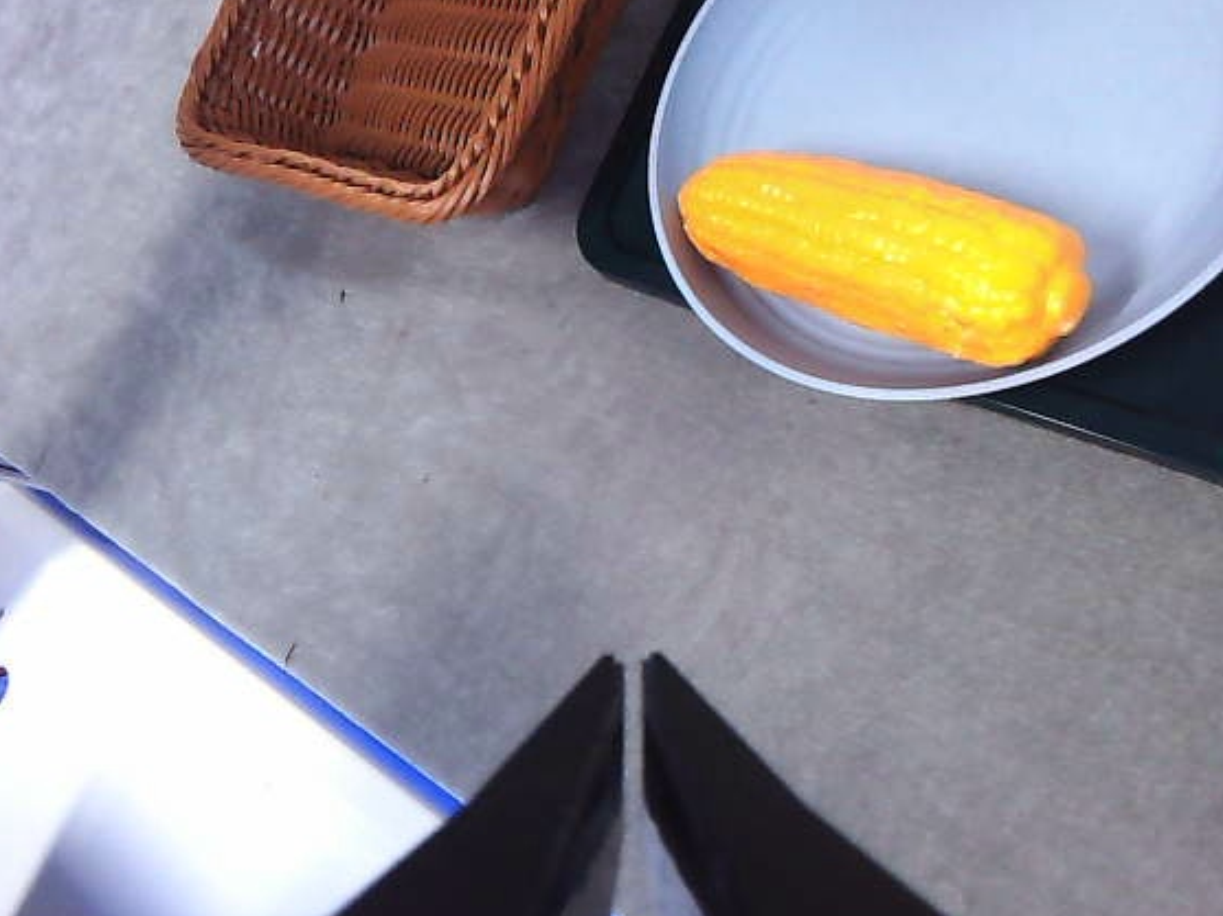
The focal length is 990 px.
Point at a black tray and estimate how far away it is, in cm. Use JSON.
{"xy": [1208, 394], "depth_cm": 27.0}
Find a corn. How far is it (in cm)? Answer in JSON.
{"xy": [945, 266], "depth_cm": 26.7}
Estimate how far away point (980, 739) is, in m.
0.279
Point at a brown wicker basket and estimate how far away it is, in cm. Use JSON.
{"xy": [369, 80], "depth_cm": 47.5}
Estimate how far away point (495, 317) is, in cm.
40.5
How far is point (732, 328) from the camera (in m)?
0.318
